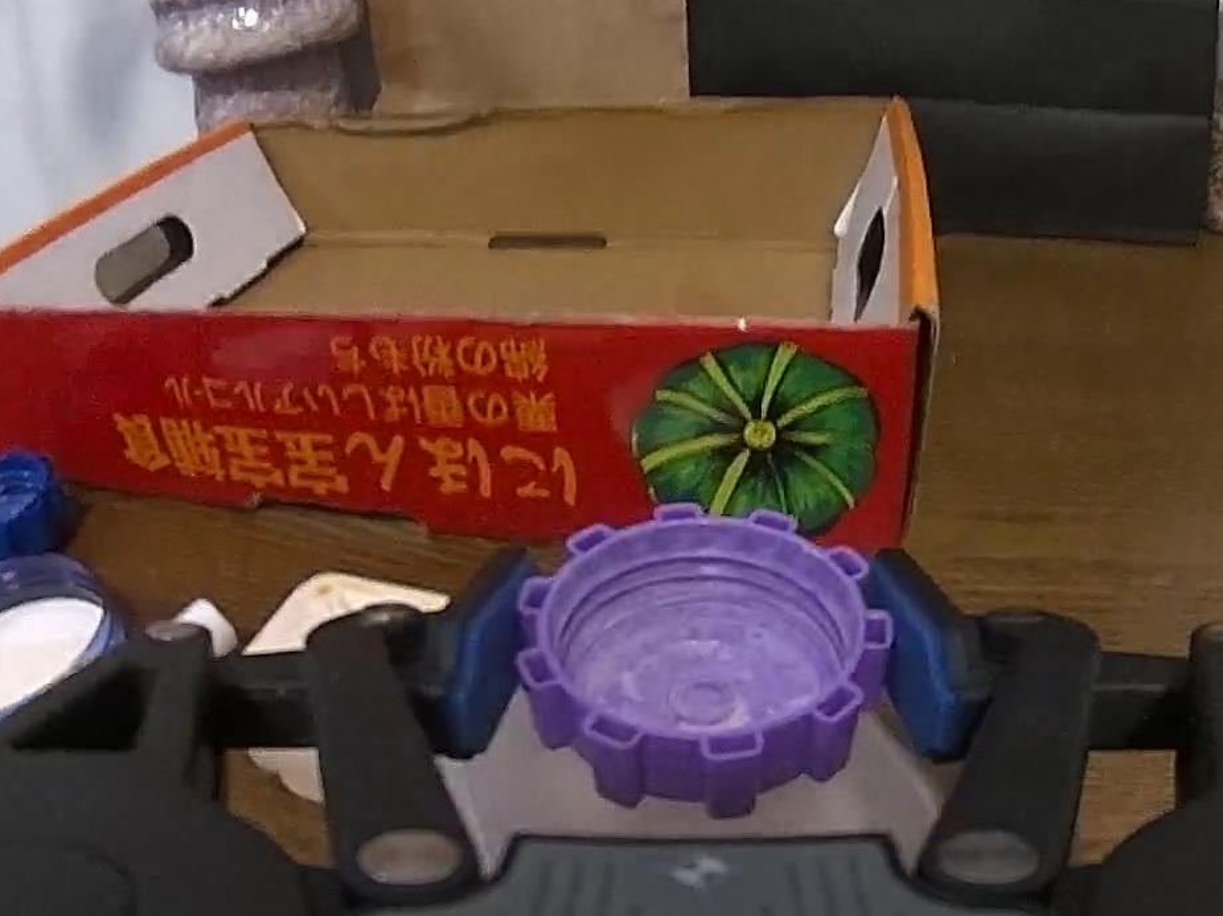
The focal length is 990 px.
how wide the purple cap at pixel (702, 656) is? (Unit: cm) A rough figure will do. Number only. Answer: 5
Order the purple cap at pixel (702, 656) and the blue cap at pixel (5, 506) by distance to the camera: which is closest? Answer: purple cap
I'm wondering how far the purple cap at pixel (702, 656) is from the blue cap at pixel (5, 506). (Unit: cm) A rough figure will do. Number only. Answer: 26
